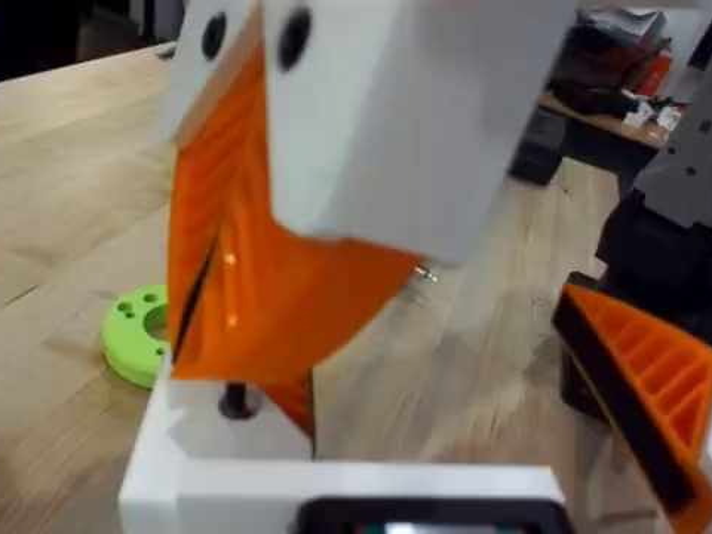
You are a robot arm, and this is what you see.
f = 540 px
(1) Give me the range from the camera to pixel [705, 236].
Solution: About 39.6 centimeters.
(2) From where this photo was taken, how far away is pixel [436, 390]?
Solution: About 40.4 centimeters.
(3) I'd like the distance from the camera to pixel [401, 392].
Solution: About 39.3 centimeters.
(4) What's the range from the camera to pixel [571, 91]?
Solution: About 182.9 centimeters.
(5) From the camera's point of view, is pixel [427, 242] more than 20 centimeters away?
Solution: No.
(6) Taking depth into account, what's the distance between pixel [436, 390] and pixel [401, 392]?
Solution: About 2.9 centimeters.
